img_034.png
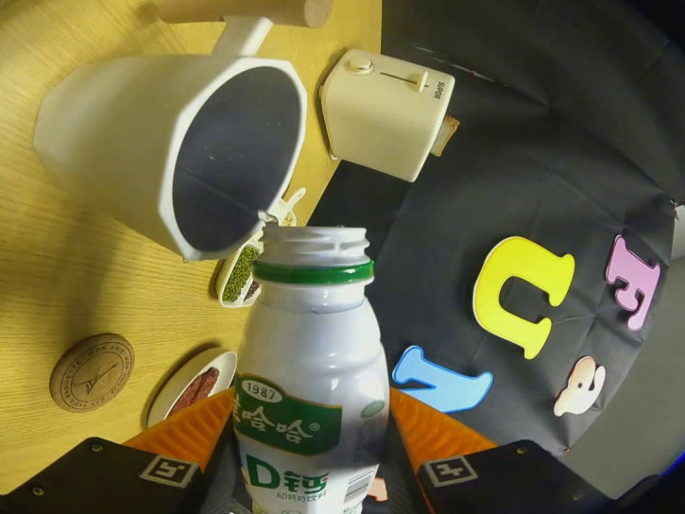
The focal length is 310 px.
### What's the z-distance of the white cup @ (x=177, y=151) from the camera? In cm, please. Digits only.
5.8

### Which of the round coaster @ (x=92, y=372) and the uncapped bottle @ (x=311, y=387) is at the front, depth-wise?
uncapped bottle

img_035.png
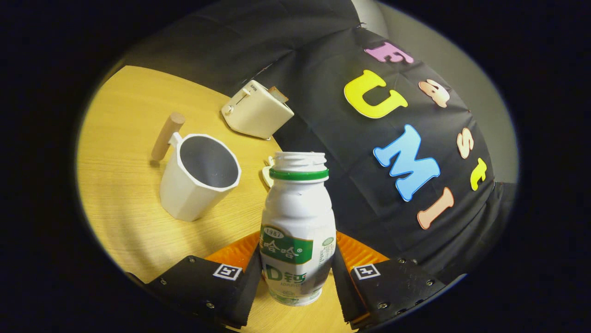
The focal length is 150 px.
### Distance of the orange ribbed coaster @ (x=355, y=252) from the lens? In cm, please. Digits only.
9.4

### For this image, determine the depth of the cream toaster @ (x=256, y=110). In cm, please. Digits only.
40.7

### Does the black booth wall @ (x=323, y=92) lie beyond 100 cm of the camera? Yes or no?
No.

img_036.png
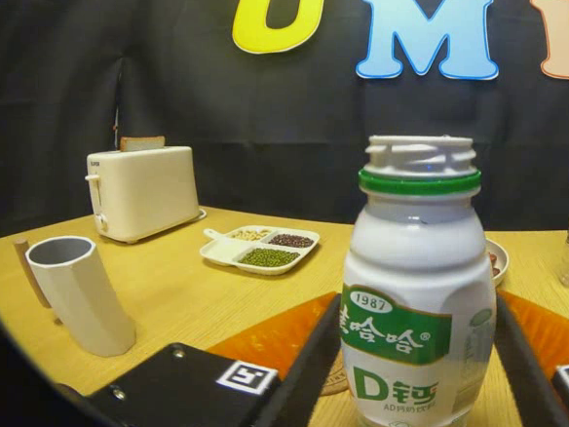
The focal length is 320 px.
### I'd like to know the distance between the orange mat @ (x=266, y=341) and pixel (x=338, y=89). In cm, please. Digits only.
72.4

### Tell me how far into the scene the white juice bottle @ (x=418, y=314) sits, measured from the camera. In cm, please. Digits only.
8.2

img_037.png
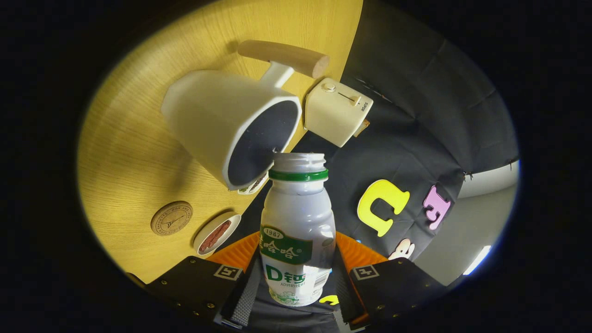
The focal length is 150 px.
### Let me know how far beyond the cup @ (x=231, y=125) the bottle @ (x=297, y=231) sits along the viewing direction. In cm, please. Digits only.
2.8

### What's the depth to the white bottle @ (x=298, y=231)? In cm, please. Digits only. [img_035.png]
8.4

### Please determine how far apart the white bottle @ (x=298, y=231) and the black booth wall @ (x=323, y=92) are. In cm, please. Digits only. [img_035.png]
89.4

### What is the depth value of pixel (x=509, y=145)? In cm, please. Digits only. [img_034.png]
83.6

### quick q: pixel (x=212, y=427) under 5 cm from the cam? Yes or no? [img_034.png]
No.

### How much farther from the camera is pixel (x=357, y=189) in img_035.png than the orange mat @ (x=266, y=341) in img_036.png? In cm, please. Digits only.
59.2

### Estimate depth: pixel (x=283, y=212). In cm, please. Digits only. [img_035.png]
8.8

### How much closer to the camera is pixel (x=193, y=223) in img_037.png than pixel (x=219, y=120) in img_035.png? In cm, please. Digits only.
20.3

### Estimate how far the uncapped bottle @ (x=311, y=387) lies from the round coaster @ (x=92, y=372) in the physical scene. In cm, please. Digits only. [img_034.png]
20.8

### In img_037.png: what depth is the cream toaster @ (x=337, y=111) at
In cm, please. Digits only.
35.8

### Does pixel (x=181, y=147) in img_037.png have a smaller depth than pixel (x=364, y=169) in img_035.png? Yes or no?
Yes.

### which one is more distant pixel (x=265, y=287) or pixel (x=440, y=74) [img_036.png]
pixel (x=440, y=74)

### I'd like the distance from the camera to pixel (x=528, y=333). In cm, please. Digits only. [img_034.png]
74.0

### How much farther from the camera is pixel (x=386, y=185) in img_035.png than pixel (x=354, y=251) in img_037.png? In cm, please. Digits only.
56.5

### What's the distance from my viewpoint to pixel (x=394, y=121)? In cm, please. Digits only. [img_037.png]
86.7

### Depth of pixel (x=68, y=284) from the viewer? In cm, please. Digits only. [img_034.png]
13.3

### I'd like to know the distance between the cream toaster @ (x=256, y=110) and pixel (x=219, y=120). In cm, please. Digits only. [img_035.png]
16.4

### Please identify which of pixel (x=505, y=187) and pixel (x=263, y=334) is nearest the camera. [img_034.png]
pixel (x=263, y=334)

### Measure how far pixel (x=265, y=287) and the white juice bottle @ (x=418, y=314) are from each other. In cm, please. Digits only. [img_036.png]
29.3

